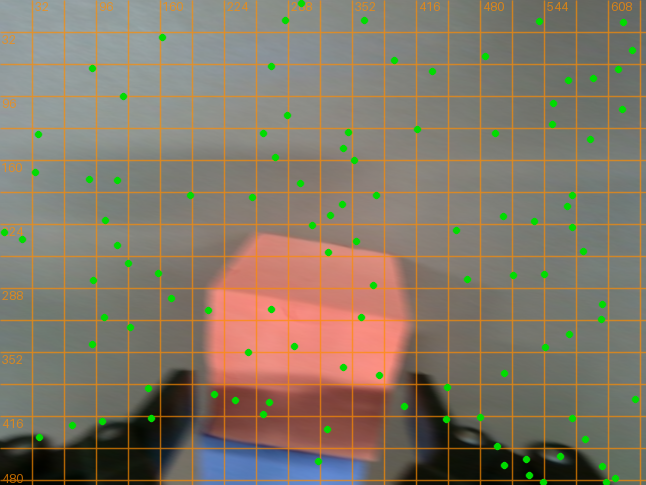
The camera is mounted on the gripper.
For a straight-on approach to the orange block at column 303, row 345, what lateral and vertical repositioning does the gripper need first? Move 0.1 inches to the right and 1.4 inches up to align with the orange block at column 303, row 345.
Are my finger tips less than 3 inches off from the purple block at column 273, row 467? yes
